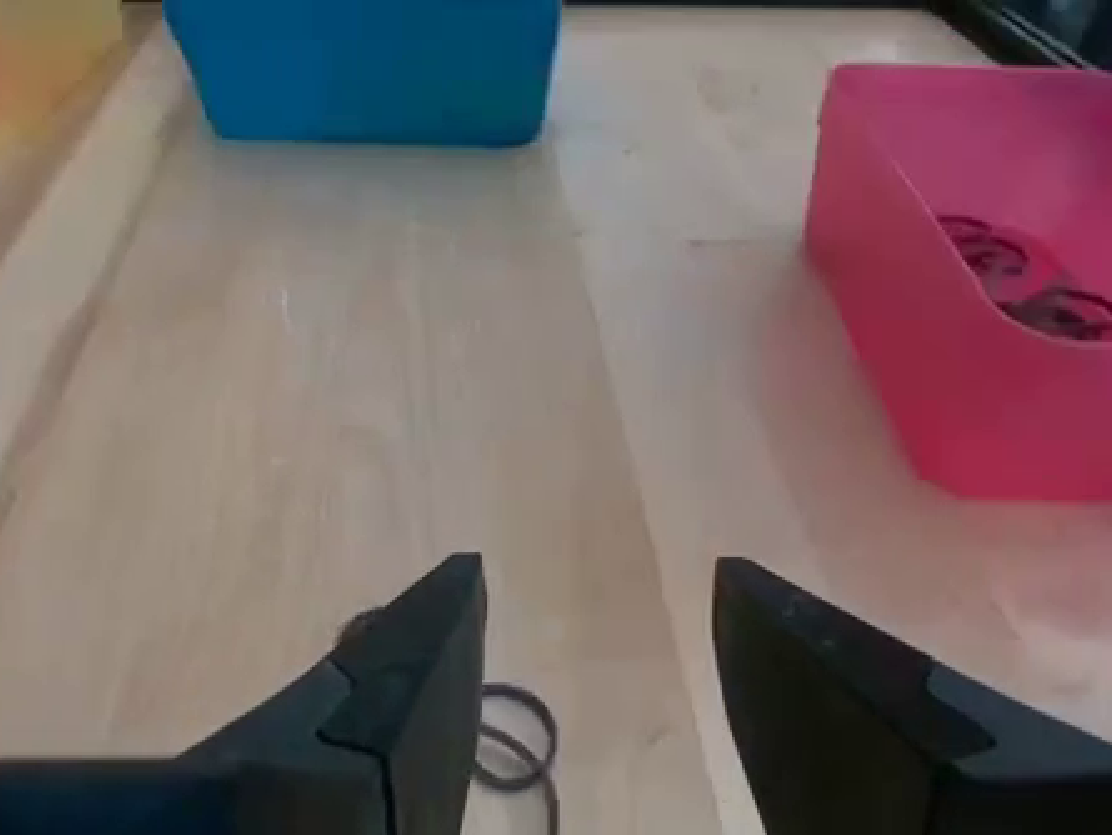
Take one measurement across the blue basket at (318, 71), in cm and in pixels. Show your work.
Physical size ≈ 16.7 cm
Edge pixels: (193, 72), (548, 72)
Size in the image = 548 - 193 = 355 px
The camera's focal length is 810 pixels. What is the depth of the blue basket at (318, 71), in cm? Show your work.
Depth = focal length × physical size / size in the image = 810 × 16.7 / 355 = 38.1 cm
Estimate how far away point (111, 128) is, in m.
0.410
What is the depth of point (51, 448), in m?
0.254
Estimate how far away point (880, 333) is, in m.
0.283
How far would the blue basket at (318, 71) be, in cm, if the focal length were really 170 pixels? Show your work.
Depth = focal length × physical size / size in the image = 170 × 16.7 / 355 = 8.0 cm
